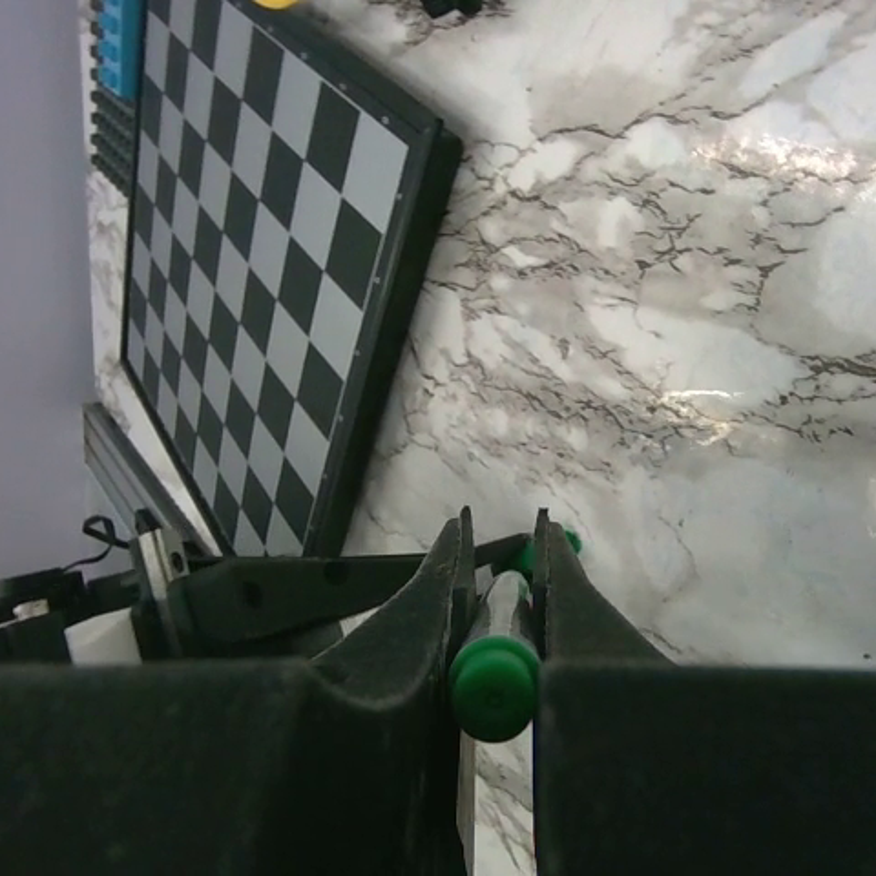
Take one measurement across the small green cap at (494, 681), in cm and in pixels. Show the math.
True size ≈ 1.1 cm
Endpoints: (494, 637), (494, 741)
Size in the image = 741 - 637 = 104 px
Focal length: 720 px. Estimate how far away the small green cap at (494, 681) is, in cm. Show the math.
Depth = focal length · true size / size in the image = 720 · 1.1 / 104 = 7.6 cm
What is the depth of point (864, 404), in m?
0.180
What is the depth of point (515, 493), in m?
0.281
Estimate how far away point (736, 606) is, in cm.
21.6
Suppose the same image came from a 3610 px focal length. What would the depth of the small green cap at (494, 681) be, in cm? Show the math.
Depth = focal length · true size / size in the image = 3610 · 1.1 / 104 = 38.2 cm
